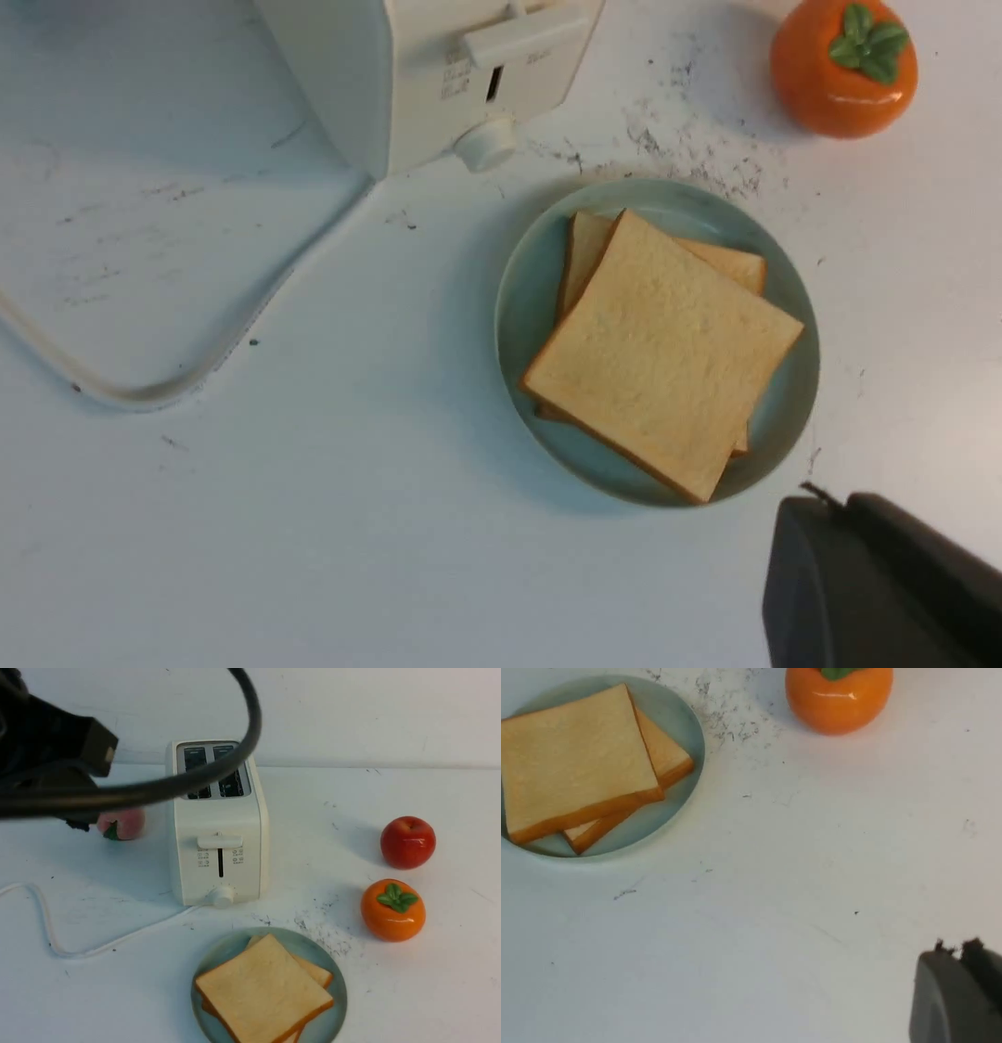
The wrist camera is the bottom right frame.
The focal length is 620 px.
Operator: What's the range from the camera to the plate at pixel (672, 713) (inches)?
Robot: 20.8 in or so.
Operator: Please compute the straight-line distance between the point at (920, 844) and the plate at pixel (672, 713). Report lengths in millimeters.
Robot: 234 mm or so.
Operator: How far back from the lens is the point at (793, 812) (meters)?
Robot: About 0.475 m from the camera.
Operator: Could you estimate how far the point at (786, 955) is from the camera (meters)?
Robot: About 0.414 m.
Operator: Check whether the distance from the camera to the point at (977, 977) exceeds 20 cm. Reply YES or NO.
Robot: NO
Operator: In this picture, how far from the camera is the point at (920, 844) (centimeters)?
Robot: That's 45.2 cm.
